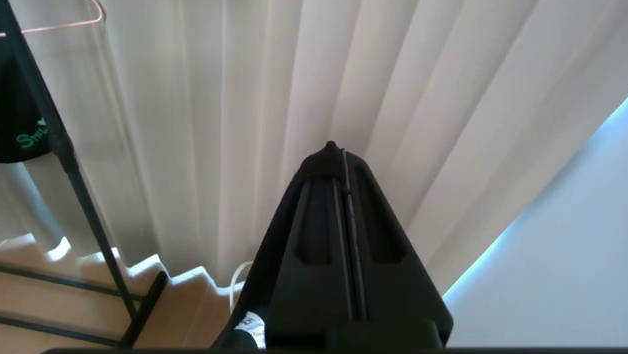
What's the z-distance of point (300, 108) from the camera in centimeters? Tell me briefly.
=> Roughly 70.9 centimeters.
As seen in the photo, which lies farther from the camera: point (64, 102) or point (42, 235)? Tell me briefly.
=> Point (42, 235), by depth.
I want to know how far point (193, 335) is from the camera. Give it in centimeters. Tell me briefly.
=> It's roughly 116.1 centimeters from the lens.
For this image, is the camera closer to point (331, 108) or not, when compared with point (178, 237)? Reply YES or NO.
=> YES
Has point (85, 229) got more than 90 centimeters of space between it and the camera? Reply YES or NO.
=> YES
how far is it point (85, 229) to point (64, 102)
Give it in centimeters. Tell me briefly.
=> Roughly 57.7 centimeters in a straight line.
